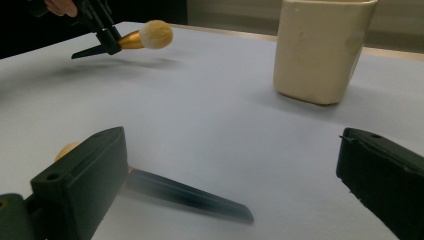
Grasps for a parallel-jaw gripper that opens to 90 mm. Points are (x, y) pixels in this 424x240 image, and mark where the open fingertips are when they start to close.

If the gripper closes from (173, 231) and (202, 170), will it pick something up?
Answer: Yes

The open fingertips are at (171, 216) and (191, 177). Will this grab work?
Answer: Yes

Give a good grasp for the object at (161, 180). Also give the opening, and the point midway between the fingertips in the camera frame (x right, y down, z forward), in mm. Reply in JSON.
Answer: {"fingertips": [[174, 217], [194, 177]], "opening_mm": 36, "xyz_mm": [-20, 59, 167]}

